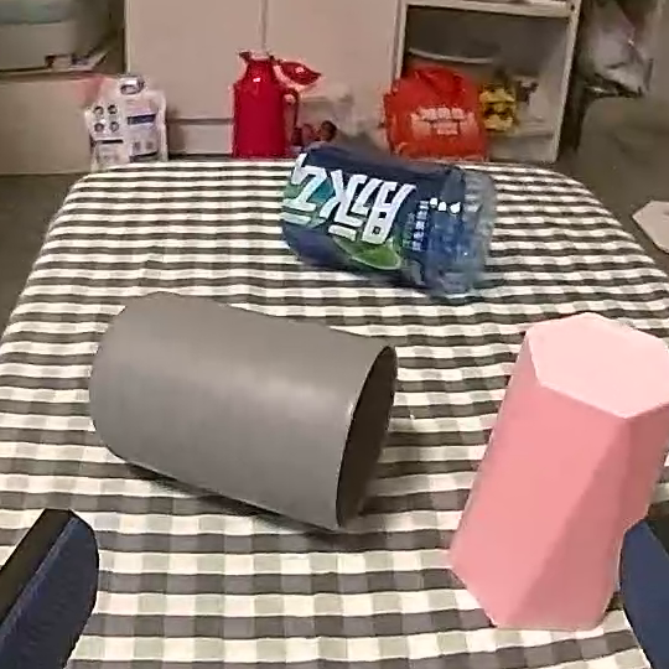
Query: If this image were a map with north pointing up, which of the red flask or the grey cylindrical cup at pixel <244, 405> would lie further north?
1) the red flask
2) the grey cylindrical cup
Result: 1
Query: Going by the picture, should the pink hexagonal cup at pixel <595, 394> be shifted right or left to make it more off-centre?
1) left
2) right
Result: 2
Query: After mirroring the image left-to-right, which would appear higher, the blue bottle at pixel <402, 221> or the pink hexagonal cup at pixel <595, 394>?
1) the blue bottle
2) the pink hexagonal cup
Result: 1
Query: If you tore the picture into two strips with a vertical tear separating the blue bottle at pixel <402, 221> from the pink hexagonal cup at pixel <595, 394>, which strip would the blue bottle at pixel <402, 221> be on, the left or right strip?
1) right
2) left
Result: 2
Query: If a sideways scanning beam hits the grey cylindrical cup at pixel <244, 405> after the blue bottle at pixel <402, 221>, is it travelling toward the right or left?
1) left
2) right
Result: 1
